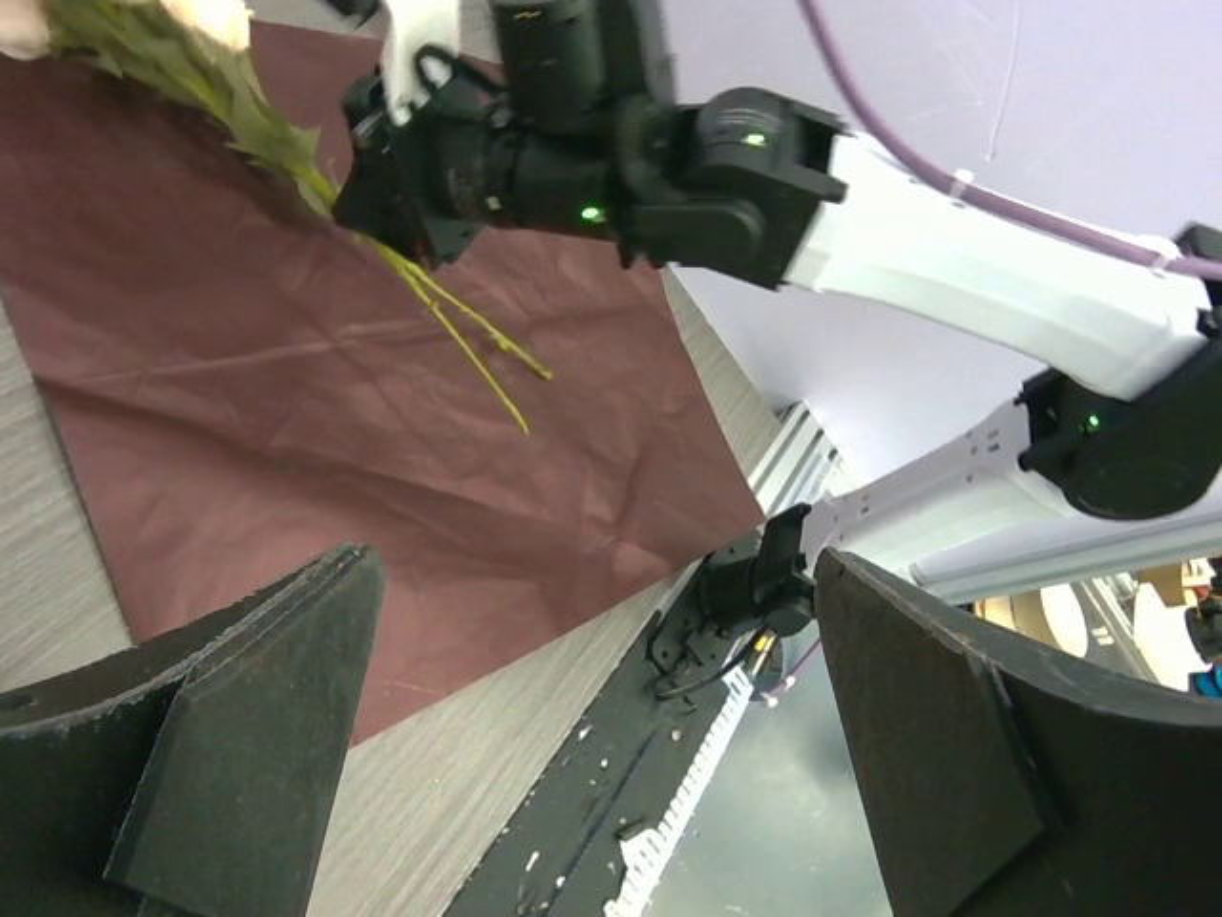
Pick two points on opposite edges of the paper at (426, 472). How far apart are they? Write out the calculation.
Real size ≈ 50.5 cm
Endpoints: (15, 332), (685, 561)
Apparent size = sqrt((685 - 15)^2 + (561 - 332)^2) = 708 px
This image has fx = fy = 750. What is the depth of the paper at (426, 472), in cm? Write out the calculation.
Distance = focal length * real size / apparent size = 750 * 50.5 / 708 = 53.5 cm
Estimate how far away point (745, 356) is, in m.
0.91
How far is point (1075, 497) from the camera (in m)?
0.40
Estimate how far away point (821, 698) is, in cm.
74.0
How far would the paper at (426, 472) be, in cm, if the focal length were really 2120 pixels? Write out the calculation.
Distance = focal length * real size / apparent size = 2120 * 50.5 / 708 = 151.2 cm
